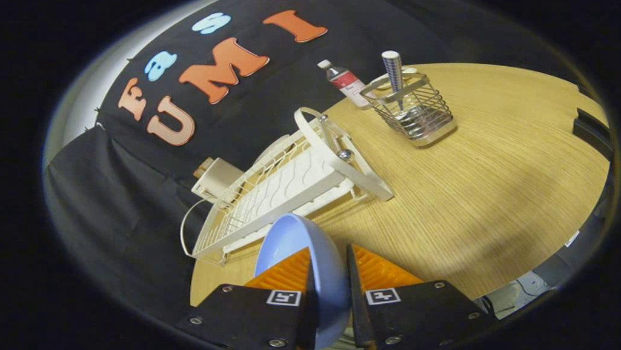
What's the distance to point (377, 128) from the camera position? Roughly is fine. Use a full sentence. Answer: Relative to the camera, point (377, 128) sits at a depth of 36 cm.
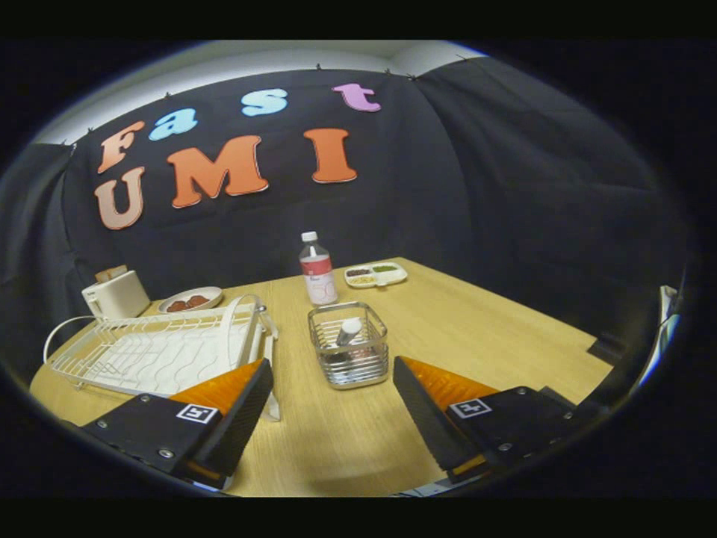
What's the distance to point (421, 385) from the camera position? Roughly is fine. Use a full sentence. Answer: Relative to the camera, point (421, 385) sits at a depth of 10 cm.
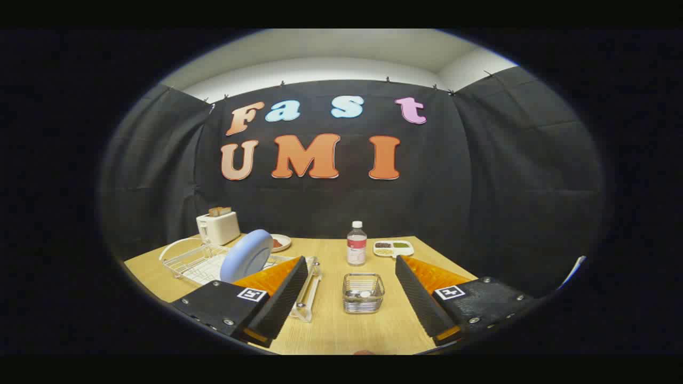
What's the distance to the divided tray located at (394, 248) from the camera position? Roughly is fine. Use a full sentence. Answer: Relative to the camera, the divided tray located at (394, 248) sits at a depth of 62 cm.
